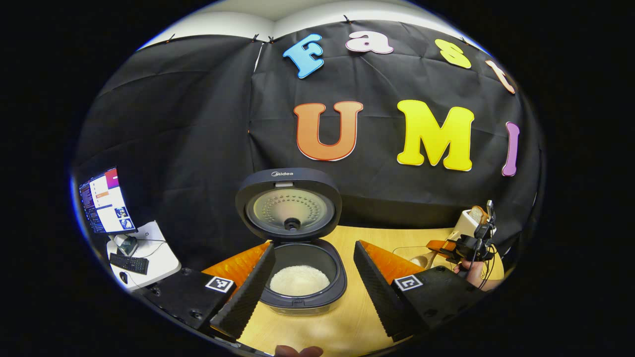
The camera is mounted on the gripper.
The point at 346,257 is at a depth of 47.8 centimeters.
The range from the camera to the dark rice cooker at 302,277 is 33.7 centimeters.
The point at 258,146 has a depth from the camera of 76.5 centimeters.
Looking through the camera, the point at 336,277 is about 25.5 centimeters away.
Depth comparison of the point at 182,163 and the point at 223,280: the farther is the point at 182,163.
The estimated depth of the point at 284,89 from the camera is 67.8 centimeters.
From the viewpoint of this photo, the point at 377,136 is 55.1 centimeters away.
